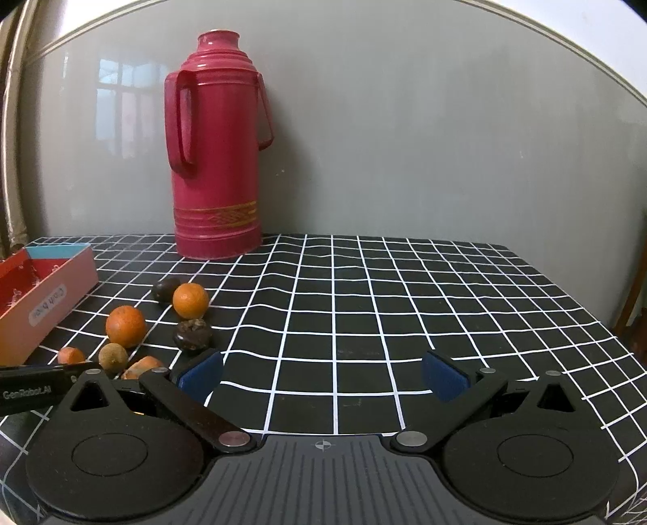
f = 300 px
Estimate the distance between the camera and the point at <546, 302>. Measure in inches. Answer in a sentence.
The point at <546, 302> lies at roughly 13.3 in from the camera.
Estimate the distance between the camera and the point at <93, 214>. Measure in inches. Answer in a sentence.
The point at <93, 214> lies at roughly 21.7 in from the camera.
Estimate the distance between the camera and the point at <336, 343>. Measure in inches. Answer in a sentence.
The point at <336, 343> lies at roughly 10.6 in from the camera.
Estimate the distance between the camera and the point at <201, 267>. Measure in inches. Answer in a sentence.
The point at <201, 267> lies at roughly 16.0 in from the camera.
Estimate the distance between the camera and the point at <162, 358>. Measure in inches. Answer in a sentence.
The point at <162, 358> lies at roughly 9.2 in from the camera.
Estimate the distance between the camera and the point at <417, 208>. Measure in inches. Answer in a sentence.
The point at <417, 208> lies at roughly 21.4 in from the camera.
